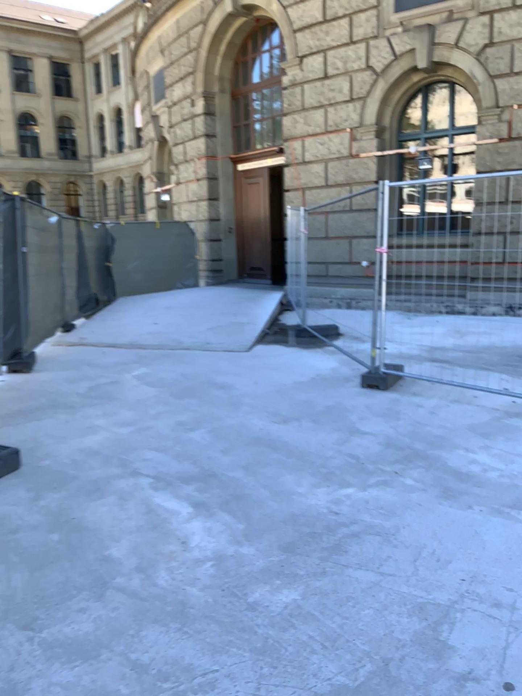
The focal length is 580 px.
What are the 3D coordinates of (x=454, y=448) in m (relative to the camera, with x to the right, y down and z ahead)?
(1.32, 0.71, 4.01)

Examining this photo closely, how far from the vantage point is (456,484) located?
11.3ft

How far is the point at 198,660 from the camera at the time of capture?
6.52 ft

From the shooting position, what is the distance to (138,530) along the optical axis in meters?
2.89

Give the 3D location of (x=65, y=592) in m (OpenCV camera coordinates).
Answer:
(-0.81, 1.01, 2.38)

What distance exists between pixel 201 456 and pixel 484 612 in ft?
6.90

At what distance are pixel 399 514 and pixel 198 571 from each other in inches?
44.5

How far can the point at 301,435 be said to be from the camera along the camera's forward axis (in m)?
4.33

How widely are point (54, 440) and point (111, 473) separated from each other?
0.82m

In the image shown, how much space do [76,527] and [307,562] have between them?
46.8 inches

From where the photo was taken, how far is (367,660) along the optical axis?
1.98 meters

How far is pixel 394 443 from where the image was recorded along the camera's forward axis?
4.14 m

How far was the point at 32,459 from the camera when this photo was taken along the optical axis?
3855mm

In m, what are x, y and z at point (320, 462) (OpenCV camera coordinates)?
(0.38, 0.76, 3.80)

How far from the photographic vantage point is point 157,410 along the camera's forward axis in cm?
493

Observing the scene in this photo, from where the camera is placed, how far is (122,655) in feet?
6.63

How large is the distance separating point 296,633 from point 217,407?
2.97 metres

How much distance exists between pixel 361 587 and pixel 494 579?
0.57 metres
